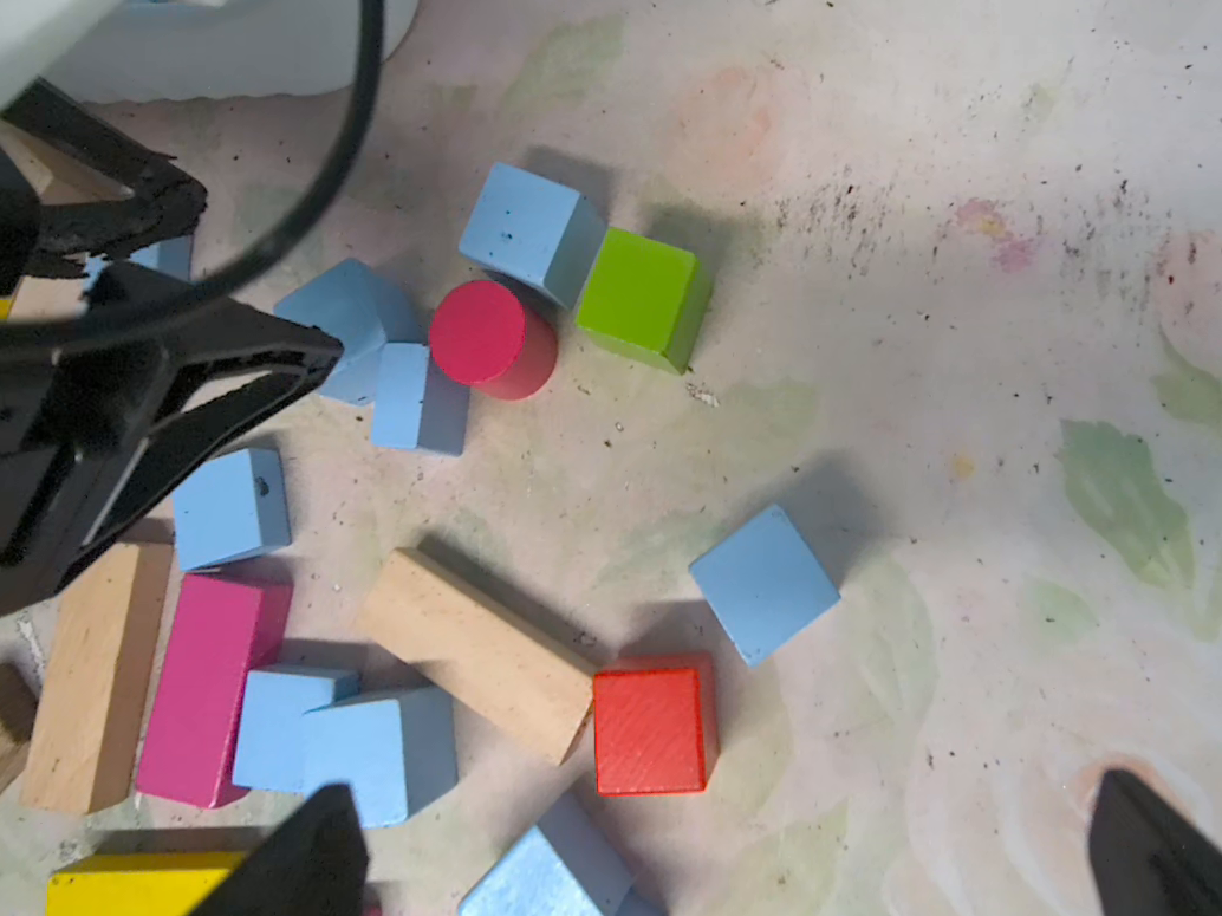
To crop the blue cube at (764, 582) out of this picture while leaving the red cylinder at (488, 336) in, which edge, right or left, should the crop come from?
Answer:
right
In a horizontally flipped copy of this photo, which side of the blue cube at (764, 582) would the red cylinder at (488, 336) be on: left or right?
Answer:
right
